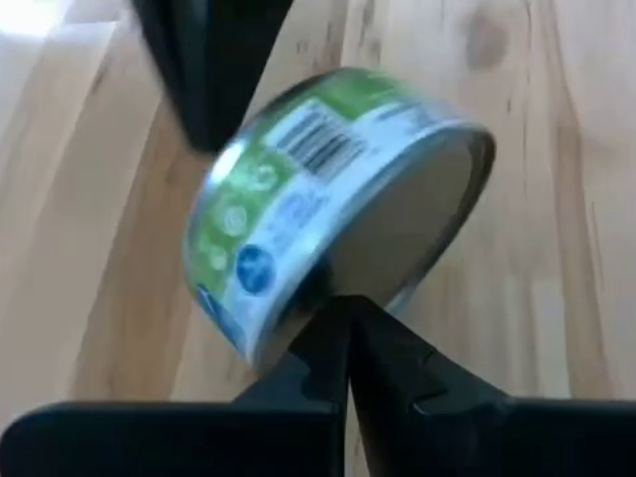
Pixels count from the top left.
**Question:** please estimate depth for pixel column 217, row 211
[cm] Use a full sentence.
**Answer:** Pixel column 217, row 211 sits 9.3 cm from the camera.

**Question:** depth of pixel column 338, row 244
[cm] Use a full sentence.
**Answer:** The distance from the camera to pixel column 338, row 244 is 8.4 cm.

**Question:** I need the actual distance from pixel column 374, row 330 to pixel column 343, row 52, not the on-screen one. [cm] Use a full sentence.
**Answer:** Measured in 3D, the distance from pixel column 374, row 330 to pixel column 343, row 52 is 16.1 cm.

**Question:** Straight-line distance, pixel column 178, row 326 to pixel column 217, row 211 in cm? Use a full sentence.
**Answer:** A string stretched from pixel column 178, row 326 to pixel column 217, row 211 would measure 8.7 cm.

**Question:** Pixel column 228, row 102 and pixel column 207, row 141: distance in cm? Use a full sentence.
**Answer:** The distance separating pixel column 228, row 102 and pixel column 207, row 141 is roughly 1.3 cm.

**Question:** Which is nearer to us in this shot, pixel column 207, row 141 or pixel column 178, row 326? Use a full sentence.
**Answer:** Comparing pixel column 207, row 141 and pixel column 178, row 326, the smaller distance from the camera belongs to pixel column 207, row 141.

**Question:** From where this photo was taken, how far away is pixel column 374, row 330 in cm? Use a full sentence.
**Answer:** The depth of pixel column 374, row 330 is 8.3 cm.

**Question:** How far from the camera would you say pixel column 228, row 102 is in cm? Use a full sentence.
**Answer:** Measured from the camera, pixel column 228, row 102 is 12.4 cm away.

